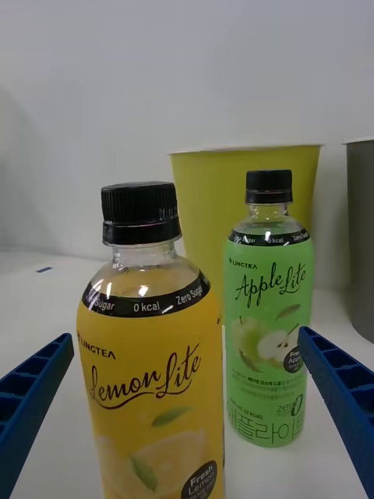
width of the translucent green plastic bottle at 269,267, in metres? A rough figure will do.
0.06 metres
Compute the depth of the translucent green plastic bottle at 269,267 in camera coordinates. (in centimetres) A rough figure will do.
19 centimetres
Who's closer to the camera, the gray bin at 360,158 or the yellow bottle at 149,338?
The yellow bottle
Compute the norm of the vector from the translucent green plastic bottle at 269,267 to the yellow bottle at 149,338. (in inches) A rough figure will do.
4 inches
